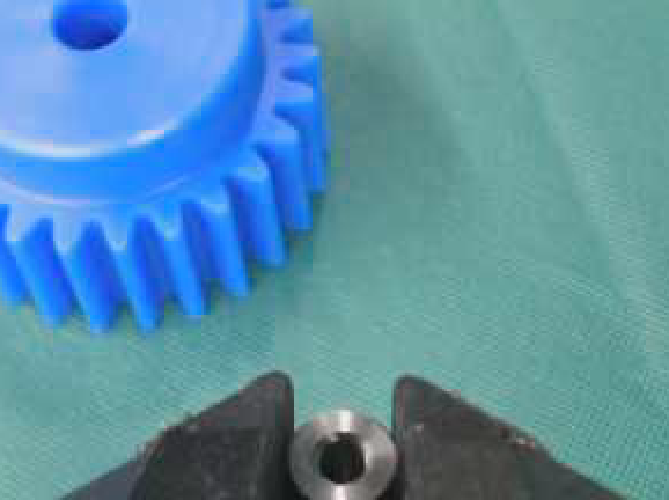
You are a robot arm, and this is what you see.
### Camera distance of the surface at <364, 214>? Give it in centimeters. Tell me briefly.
29.9 cm, roughly.

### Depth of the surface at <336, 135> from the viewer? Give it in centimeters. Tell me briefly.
Approximately 31.0 cm.

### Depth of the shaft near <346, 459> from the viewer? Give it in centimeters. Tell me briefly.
Somewhere near 14.5 cm.

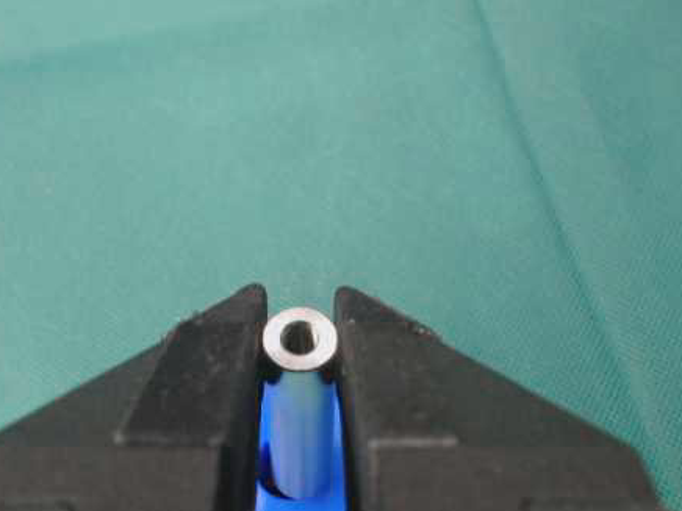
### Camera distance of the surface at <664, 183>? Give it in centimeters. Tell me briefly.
28.1 cm, roughly.

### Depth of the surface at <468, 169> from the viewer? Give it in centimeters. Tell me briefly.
Approximately 28.5 cm.

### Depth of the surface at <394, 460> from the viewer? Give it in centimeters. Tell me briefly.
Somewhere near 9.6 cm.

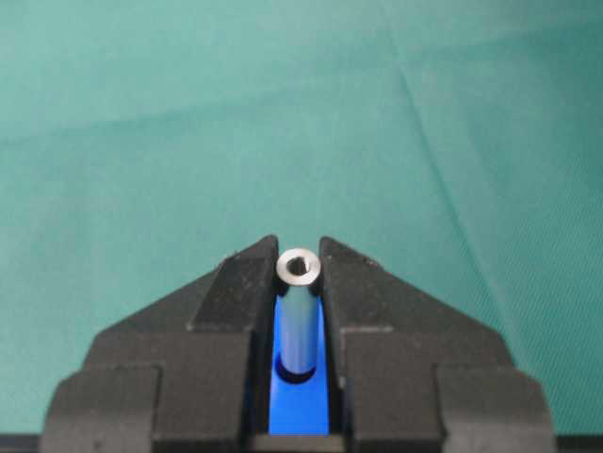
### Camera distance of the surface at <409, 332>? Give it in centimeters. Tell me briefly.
9.6 cm, roughly.

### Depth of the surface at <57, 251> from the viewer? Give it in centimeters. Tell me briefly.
Approximately 27.7 cm.

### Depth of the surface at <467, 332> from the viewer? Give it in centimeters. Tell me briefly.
Somewhere near 9.5 cm.

